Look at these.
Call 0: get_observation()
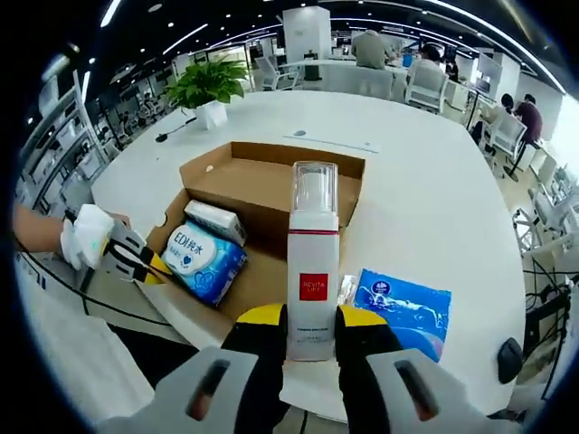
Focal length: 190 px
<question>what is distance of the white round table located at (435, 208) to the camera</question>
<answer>343 millimetres.</answer>
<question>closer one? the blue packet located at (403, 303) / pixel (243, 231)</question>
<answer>The blue packet located at (403, 303).</answer>
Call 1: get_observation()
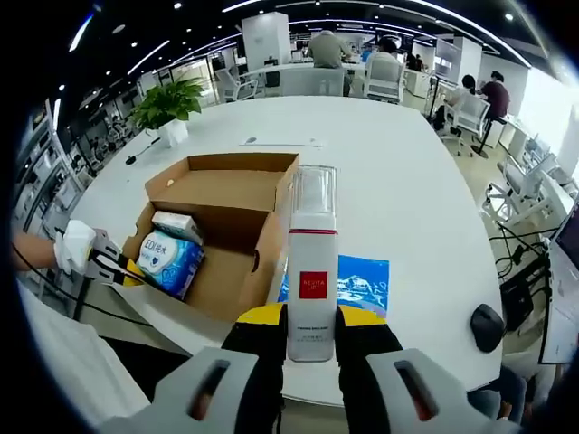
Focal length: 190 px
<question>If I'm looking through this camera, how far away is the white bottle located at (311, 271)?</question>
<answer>98 millimetres.</answer>
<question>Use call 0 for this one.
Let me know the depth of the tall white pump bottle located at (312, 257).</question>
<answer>98 millimetres.</answer>
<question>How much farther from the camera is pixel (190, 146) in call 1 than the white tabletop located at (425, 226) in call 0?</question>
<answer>338 millimetres.</answer>
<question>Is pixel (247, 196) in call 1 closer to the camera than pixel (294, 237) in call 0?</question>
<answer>Nope.</answer>
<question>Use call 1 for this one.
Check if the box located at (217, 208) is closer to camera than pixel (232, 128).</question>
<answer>Yep.</answer>
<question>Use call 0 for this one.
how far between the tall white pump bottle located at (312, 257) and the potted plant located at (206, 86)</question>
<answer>812 millimetres.</answer>
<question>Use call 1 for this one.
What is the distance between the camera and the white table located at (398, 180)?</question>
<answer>419 millimetres.</answer>
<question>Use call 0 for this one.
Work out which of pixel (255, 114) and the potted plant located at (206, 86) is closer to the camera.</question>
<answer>The potted plant located at (206, 86).</answer>
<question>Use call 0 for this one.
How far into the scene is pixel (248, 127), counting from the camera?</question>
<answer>648 millimetres.</answer>
